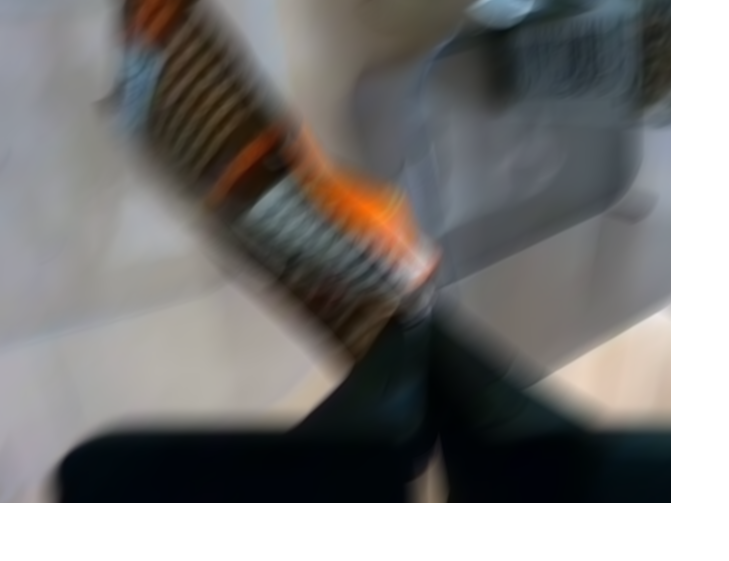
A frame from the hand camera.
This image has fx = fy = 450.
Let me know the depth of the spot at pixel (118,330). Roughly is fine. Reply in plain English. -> Looks like 21cm.
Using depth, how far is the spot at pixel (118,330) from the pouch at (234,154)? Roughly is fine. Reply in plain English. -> Close to 15cm.
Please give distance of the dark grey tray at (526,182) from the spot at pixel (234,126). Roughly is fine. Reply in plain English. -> 21cm
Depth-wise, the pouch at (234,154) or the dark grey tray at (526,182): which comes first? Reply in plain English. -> The pouch, it seems.
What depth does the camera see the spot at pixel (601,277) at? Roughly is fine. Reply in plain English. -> It's roughly 29cm from the lens.
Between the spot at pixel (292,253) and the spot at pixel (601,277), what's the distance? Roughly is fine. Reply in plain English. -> That's roughly 27cm.
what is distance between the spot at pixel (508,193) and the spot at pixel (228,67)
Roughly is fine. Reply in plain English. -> Somewhere around 20cm.
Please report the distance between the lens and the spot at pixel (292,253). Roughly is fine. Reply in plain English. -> Close to 9cm.
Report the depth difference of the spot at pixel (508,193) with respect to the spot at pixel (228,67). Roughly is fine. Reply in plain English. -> It's 17cm farther away.
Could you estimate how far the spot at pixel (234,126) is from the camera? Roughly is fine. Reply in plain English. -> 9cm, roughly.
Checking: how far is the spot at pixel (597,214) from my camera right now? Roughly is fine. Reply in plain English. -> It's about 28cm away.
